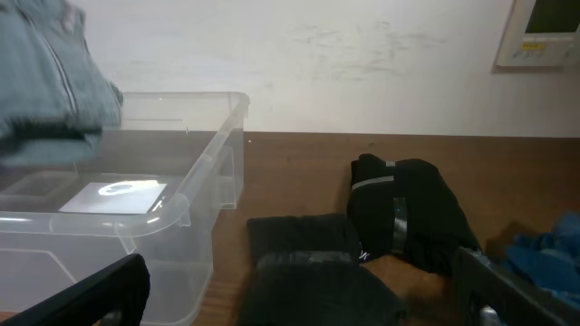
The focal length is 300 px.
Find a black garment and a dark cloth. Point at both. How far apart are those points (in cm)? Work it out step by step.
Black garment: pixel (436, 225), depth ≈ 29.8 cm
Dark cloth: pixel (324, 232), depth ≈ 31.0 cm
Offset across the image ≈ 11.3 cm
Depth offset = 31.0 − 29.8 = 1.2 cm
Total distance = √(offset across the image² + depth offset²) = √(11.3² + 1.2²) = 11.4 cm
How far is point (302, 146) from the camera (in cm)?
57.0
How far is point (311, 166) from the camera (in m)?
0.503
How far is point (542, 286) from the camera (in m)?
0.224
